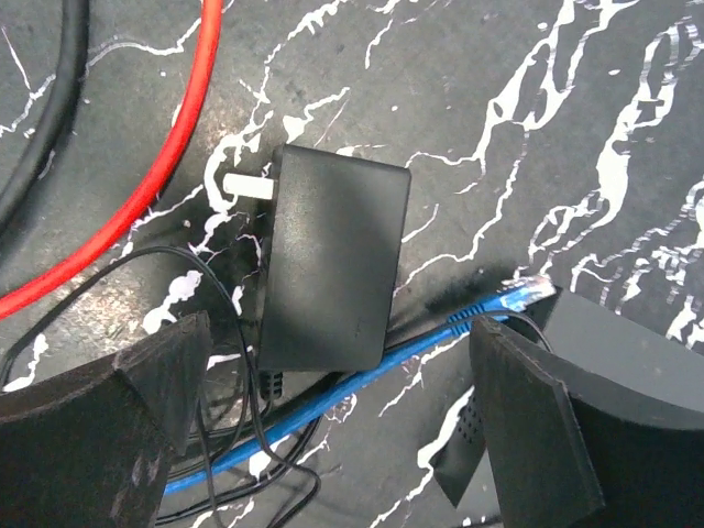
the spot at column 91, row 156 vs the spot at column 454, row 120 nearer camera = spot at column 91, row 156
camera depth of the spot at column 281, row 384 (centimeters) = 18.6
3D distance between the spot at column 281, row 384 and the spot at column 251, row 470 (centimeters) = 4.0
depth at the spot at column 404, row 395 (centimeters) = 20.4
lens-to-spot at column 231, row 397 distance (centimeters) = 18.6
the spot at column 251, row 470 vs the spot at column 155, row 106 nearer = spot at column 155, row 106
